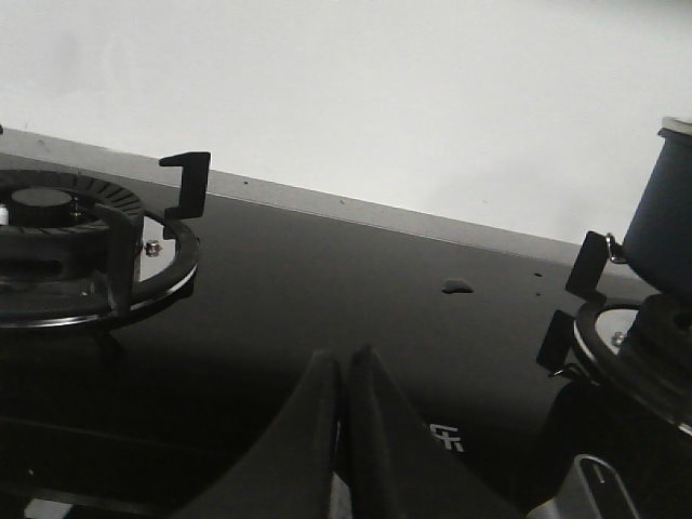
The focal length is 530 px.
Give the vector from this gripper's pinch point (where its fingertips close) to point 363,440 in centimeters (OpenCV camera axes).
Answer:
(0.3, -0.1, -3.2)

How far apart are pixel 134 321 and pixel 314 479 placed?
0.241 metres

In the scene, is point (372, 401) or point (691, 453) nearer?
point (372, 401)

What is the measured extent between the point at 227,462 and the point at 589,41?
0.506 meters

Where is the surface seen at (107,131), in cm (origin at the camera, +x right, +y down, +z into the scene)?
(-24.2, -10.8, 54.3)

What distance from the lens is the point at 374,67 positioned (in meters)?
0.525

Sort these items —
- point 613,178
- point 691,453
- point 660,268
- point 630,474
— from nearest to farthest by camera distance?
point 630,474
point 691,453
point 660,268
point 613,178

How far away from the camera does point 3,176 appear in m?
0.337

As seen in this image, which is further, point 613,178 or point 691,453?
point 613,178

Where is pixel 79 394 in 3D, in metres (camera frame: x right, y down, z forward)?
(-0.112, 0.066, 0.226)

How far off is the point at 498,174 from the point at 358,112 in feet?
0.533

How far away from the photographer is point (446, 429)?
0.253 meters

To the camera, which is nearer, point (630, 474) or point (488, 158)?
point (630, 474)

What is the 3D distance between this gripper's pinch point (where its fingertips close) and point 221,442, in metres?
0.123

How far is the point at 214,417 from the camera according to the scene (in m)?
0.229

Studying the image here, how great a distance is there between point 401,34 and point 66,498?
1.519 feet

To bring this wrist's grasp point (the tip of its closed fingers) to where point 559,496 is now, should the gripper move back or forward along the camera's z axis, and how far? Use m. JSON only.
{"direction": "forward", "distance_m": 0.074}

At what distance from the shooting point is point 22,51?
1.688 ft

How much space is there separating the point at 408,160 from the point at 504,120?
104 mm

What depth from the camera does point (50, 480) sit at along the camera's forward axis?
0.608 ft

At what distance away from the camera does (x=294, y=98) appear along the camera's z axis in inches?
21.02

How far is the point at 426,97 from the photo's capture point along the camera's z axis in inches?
21.10

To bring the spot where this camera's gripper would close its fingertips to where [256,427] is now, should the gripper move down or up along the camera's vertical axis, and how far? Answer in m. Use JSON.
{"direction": "down", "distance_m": 0.048}

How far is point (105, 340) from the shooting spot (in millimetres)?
264

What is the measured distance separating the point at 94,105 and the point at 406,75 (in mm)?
310

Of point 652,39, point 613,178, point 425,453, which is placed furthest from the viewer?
point 613,178

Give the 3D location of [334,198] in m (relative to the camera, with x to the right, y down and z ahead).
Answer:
(-0.013, -0.042, 0.562)
